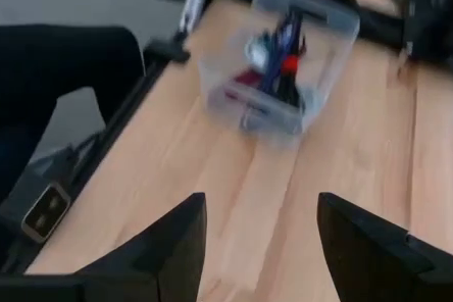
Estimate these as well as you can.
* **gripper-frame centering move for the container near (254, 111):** right by 0.01 m and down by 0.04 m
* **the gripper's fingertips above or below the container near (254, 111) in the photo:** below
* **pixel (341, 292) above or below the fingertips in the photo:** below
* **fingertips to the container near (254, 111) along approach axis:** 0.29 m
